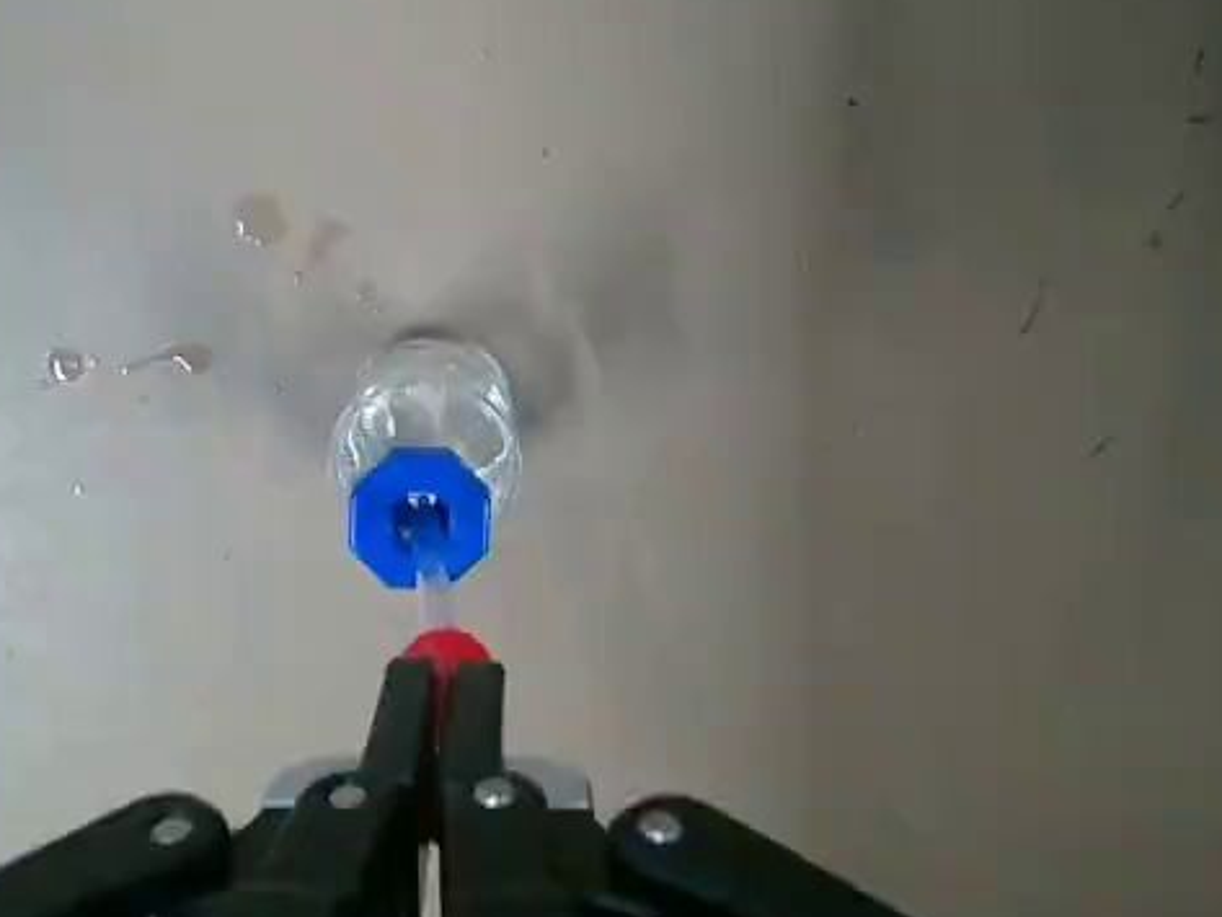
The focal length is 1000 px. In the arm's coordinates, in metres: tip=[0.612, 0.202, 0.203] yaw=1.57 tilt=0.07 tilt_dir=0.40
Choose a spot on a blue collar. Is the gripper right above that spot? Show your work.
Blue collar: at (424, 515)
Spot straight below the gripper: (460, 515)
Offset right in the picture ≈ -0.009 m
Offset up in the picture ≈ -0.001 m
Picture right, in the arm's axes = (cos(yaw), sin(yaw)) = (cos(1.57), sin(1.57)) = (0.001, 1.000)
Picture up, in the arm's axes = (-sin(yaw), cos(yaw)) = (-1.000, 0.001)
Move = offset right × picture right + offset up × picture up = -0.009 × (0.001, 1.000) + (-0.001) × (-1.000, 0.001) = (0.001, -0.009) m
Target = tip + move = (0.612, 0.202) + (0.001, -0.009) = (0.613, 0.193) m
Length of the move = √(0.001² + (-0.009)²) = 0.009 m
Lined up (within 0.02 m)? 0.009 < 0.02, so yes
